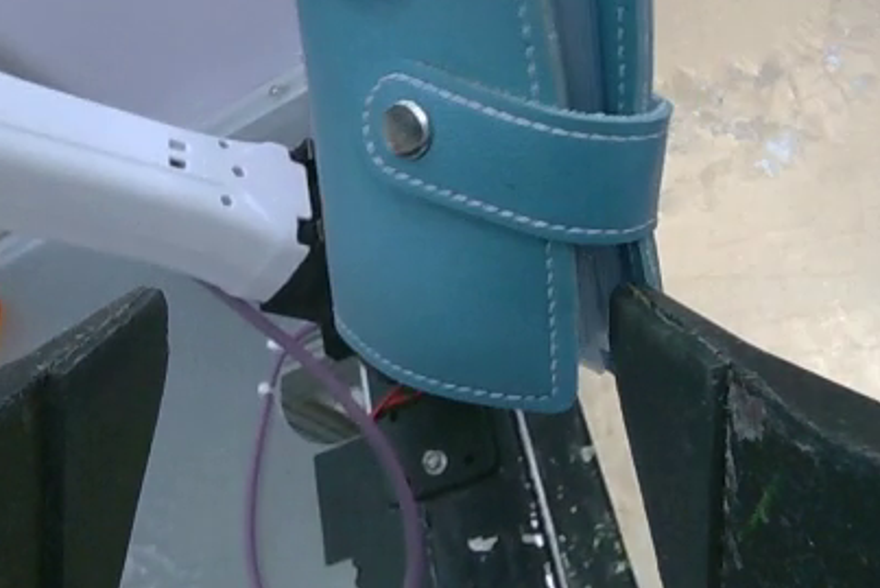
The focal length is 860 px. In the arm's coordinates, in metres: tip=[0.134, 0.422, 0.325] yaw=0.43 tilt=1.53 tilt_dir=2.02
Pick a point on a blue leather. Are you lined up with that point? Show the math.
Blue leather: at (481, 250)
Going straight down, the gripper lands at: (403, 311)
Error right in the picture ≈ 0.019 m
Error up in the picture ≈ 0.003 m
Picture right, in the arm's axes = (cos(yaw), sin(yaw)) = (cos(0.43), sin(0.43)) = (0.909, 0.417)
Picture up, in the arm's axes = (-sin(yaw), cos(yaw)) = (-0.417, 0.909)
Move = error right * picture right + error up * picture up = 0.019 * (0.909, 0.417) + 0.003 * (-0.417, 0.909) = (0.016, 0.011) m
Target = tip + move = (0.134, 0.422) + (0.016, 0.011) = (0.150, 0.433) m
Distance to move = sqrt(0.016^2 + 0.011^2) = 0.019 m
Lined up (within 0.02 m)? 0.019 < 0.02, so yes
